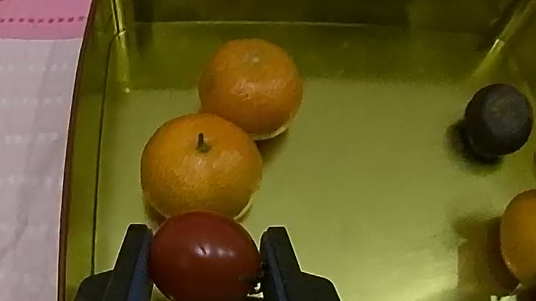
**Question:** If someone said the small round red tomato located at 204,260 is to the right of the dark wrinkled fruit located at 498,117 in this photo, would they be right?
**Answer:** No.

**Question:** To check whether a tray fits between them, you run a ruler from the dark wrinkled fruit located at 498,117 toward the small round red tomato located at 204,260. Which way in the picture does it point, right or left?
**Answer:** Left.

**Question:** Viewed upside down, would the small round red tomato located at 204,260 look higher in the photo than the dark wrinkled fruit located at 498,117?
**Answer:** Yes.

